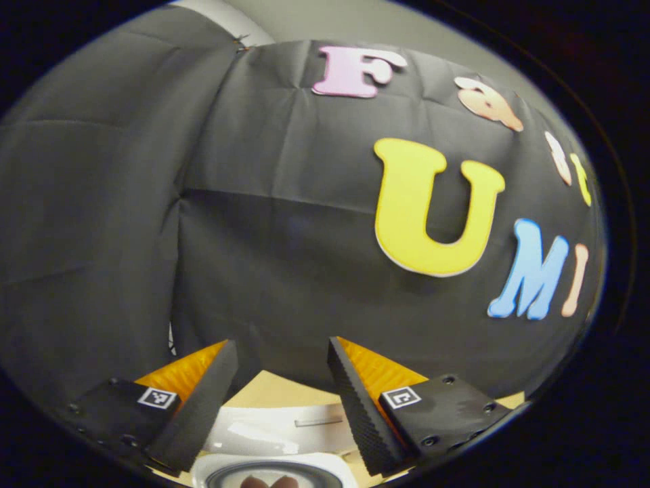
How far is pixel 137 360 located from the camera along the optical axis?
15.46 inches

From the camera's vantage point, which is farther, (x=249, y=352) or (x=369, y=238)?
(x=249, y=352)

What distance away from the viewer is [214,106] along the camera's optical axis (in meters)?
0.506

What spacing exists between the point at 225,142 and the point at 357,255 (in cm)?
53.3

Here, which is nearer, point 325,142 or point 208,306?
point 325,142

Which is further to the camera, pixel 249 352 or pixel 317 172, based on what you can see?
pixel 249 352

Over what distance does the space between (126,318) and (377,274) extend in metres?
0.691

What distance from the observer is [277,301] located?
1.803 feet

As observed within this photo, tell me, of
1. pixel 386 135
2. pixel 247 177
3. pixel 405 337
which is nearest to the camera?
pixel 386 135

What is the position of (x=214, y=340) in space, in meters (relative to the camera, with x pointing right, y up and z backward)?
(-0.363, -0.381, -0.599)

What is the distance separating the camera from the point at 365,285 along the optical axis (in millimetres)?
477

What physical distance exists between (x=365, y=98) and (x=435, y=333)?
26.00 inches

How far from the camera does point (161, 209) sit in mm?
481

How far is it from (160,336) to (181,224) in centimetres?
44.9

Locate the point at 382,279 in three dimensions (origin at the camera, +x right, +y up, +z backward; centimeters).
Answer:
(13.0, -8.7, -46.1)

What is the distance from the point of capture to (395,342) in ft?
1.582

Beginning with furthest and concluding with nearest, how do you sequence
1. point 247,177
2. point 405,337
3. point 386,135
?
point 247,177, point 405,337, point 386,135

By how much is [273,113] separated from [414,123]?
0.368 meters

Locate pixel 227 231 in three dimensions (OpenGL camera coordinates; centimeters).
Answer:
(-27.1, 4.1, -56.2)

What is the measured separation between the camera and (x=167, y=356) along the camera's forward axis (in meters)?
0.529

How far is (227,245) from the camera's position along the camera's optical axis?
562mm

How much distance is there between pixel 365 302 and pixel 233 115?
70.9cm

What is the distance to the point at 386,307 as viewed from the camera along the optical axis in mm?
468
